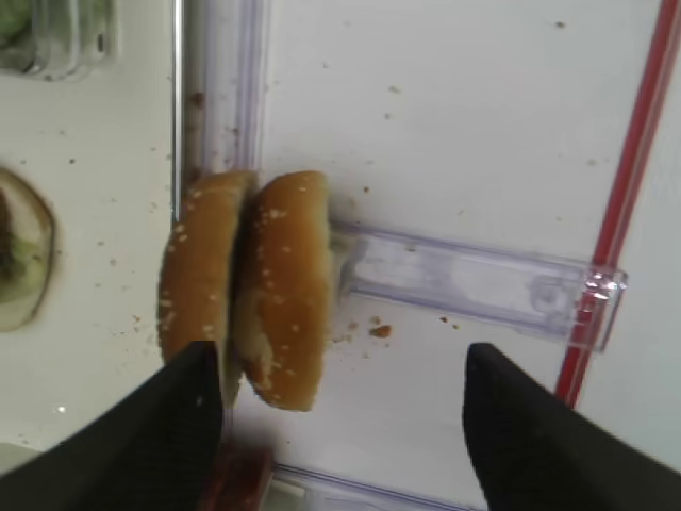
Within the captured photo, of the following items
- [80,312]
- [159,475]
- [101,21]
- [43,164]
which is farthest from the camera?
[80,312]

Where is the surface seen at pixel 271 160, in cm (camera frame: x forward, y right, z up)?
(23.7, -3.3, 3.6)

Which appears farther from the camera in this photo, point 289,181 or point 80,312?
point 80,312

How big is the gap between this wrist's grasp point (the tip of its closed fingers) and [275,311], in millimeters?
51

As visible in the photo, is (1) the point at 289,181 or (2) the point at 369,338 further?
(2) the point at 369,338

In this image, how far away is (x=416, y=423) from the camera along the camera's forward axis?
0.859 feet

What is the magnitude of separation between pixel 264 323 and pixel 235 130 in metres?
0.10

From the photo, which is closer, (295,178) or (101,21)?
(295,178)

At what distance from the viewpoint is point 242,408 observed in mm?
276

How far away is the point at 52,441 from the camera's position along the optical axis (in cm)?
29.9

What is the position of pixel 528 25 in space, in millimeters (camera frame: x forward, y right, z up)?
(206, 73, 84)

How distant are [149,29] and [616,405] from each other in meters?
0.27

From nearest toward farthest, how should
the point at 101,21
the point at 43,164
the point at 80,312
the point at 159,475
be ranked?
the point at 159,475 → the point at 101,21 → the point at 43,164 → the point at 80,312

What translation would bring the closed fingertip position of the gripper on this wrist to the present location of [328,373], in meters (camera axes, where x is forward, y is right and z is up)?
(0.142, -0.007, -0.034)

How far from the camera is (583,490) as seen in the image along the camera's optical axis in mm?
66

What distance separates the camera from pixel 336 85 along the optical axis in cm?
22.3

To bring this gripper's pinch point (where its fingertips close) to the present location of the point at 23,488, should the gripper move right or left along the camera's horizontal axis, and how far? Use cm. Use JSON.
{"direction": "left", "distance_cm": 4.0}

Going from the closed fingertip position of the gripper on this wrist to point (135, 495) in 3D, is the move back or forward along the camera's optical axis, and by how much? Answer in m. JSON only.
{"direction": "back", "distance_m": 0.043}

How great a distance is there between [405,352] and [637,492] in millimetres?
189

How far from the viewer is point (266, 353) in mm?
169

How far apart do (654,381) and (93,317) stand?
27.4cm

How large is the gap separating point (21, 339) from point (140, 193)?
11.3 centimetres

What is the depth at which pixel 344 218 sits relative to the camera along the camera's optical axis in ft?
0.78

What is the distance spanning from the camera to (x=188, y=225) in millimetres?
158

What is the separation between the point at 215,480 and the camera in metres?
0.24

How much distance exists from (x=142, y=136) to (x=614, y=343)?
9.22 inches

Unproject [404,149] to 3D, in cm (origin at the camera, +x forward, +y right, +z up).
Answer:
(22.6, 2.7, 3.9)
